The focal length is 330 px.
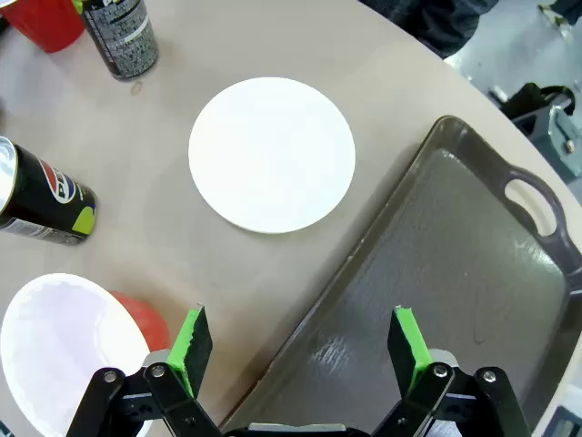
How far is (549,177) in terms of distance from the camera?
1.020 feet

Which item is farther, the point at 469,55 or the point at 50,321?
the point at 469,55

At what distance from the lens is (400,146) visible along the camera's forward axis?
28.5cm

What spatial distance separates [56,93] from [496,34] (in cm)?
252.4

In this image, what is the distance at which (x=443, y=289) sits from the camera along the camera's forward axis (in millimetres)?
265

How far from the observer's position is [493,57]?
167.6cm

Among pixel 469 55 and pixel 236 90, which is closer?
pixel 236 90

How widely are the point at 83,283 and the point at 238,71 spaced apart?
22.7cm

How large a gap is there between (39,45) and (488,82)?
2116 mm

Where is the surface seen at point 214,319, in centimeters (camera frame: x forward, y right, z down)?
(23.9, -6.2, 7.1)

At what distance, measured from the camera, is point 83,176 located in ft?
0.80

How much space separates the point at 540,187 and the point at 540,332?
15.6 centimetres

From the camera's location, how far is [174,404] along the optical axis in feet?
0.26

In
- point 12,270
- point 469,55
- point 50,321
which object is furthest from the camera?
point 469,55

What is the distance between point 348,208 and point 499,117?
221 millimetres

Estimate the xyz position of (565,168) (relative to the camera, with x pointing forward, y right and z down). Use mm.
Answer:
(1060, 1153, -244)

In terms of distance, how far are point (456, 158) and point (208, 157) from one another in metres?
0.23

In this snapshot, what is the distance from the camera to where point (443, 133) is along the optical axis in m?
0.28

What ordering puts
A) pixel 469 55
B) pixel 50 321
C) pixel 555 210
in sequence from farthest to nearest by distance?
pixel 469 55 > pixel 555 210 > pixel 50 321

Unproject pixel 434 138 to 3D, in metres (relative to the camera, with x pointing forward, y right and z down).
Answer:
(0.275, 0.126, -0.079)

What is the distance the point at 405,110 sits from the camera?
0.29 metres

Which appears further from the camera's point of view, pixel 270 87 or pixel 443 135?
pixel 443 135

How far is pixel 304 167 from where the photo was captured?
0.22 meters
